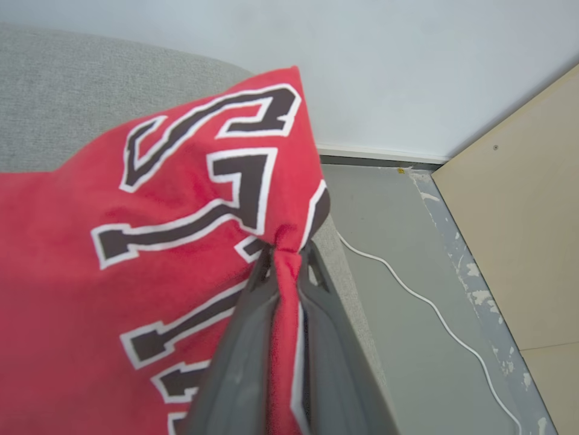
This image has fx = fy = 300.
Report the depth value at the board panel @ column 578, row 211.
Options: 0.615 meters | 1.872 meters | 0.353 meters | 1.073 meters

0.615 meters

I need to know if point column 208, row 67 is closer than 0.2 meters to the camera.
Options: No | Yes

No

